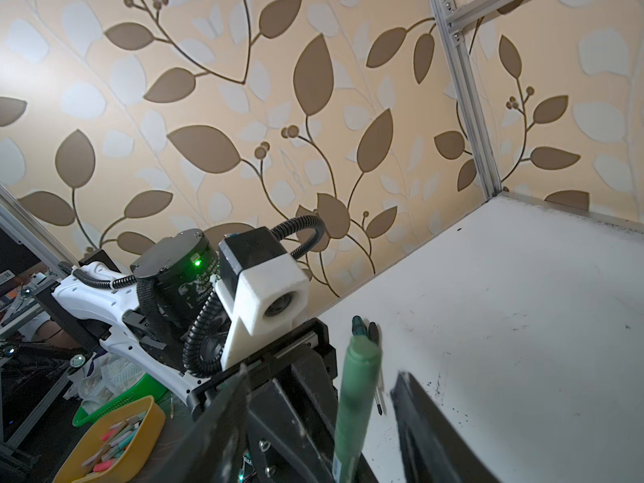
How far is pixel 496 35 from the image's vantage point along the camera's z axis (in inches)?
21.46

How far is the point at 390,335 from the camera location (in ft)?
1.845

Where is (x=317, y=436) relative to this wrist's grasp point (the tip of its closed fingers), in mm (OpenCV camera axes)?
(-1, 55, 60)

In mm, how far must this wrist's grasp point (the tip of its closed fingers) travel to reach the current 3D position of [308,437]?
69

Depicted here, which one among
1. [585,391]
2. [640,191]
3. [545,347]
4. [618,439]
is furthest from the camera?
[640,191]

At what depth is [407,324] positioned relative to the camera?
0.561 metres

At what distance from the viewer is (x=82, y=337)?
15.60 inches

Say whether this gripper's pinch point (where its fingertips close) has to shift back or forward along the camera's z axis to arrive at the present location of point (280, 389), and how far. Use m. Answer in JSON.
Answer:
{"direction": "forward", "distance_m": 0.064}

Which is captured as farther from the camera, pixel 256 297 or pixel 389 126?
pixel 389 126

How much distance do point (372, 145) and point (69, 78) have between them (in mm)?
653

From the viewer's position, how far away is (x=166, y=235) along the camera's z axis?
2.166 ft

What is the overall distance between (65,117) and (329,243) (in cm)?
63.4

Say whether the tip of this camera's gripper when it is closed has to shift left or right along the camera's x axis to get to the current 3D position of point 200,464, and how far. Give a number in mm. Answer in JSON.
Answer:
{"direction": "left", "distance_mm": 25}

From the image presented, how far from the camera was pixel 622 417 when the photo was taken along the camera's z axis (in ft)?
1.017

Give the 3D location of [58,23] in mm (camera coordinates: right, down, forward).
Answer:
(-491, -381, 494)

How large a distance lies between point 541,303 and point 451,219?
1.296ft

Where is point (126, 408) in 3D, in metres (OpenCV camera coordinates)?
(-0.519, 0.414, 0.730)

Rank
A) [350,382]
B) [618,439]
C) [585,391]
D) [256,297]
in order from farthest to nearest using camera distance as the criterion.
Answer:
[585,391] > [618,439] > [256,297] > [350,382]

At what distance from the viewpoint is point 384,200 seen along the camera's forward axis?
748 millimetres

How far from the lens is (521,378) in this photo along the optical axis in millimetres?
389

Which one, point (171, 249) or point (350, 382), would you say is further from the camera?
point (171, 249)

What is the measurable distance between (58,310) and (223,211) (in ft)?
1.170

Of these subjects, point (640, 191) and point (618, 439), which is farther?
point (640, 191)

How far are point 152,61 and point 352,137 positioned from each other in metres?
0.454

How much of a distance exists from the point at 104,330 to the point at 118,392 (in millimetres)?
500

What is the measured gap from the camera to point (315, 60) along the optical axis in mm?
602

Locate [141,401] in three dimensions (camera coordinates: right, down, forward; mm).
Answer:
(-471, 390, 717)
